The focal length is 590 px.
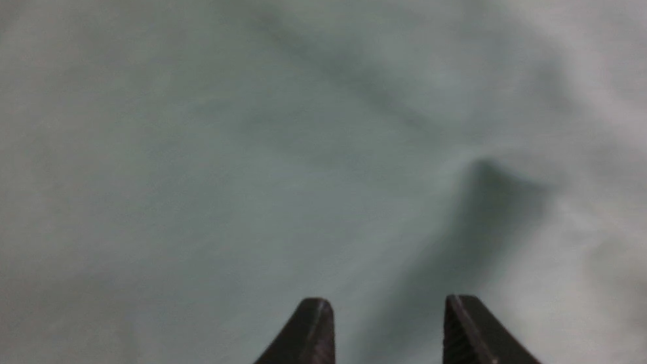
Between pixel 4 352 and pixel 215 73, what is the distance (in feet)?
0.373

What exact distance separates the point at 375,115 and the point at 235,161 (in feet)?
0.166

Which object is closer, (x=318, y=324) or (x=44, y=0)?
(x=318, y=324)

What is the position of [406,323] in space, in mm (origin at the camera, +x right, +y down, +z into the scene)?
(28, 48, 199)

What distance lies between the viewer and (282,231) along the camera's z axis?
202mm

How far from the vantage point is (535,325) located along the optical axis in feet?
0.650

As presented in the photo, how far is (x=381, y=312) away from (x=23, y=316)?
0.116m

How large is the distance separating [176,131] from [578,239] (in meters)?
0.143

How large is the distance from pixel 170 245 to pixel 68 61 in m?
0.071

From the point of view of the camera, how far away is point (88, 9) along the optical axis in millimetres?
211

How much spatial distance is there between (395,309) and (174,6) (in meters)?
0.129

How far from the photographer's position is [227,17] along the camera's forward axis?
0.690ft

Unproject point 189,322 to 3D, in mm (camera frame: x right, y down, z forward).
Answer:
(-44, 46, 201)

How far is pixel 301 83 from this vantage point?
20.7 cm

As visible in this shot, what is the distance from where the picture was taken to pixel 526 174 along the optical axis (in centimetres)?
20.3

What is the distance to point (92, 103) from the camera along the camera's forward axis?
0.208 meters

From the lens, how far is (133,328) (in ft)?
0.659

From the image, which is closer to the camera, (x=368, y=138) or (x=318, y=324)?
(x=318, y=324)

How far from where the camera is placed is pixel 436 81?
0.678 feet

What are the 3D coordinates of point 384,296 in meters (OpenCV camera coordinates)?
(0.021, 0.039, 0.200)

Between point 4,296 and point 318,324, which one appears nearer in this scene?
point 318,324
